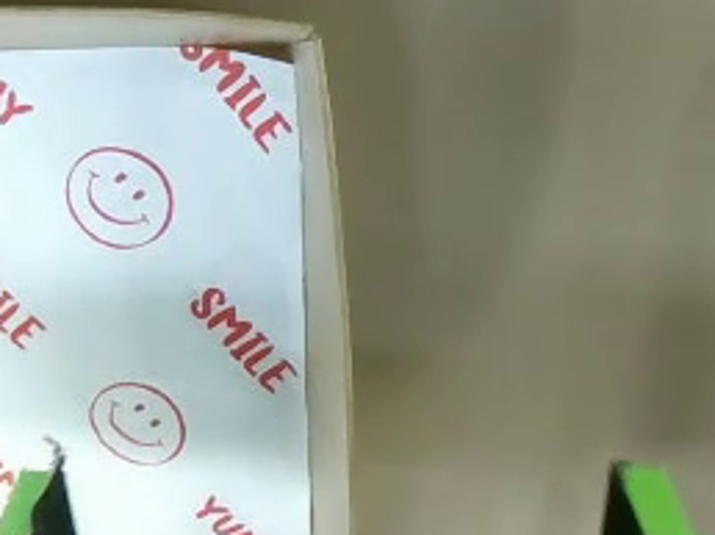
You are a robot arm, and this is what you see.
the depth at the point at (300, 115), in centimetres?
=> 14
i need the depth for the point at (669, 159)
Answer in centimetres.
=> 15
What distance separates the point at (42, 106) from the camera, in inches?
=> 6
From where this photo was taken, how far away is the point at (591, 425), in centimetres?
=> 17
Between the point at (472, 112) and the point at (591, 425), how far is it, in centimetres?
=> 6
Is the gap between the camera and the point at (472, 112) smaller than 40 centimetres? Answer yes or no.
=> yes
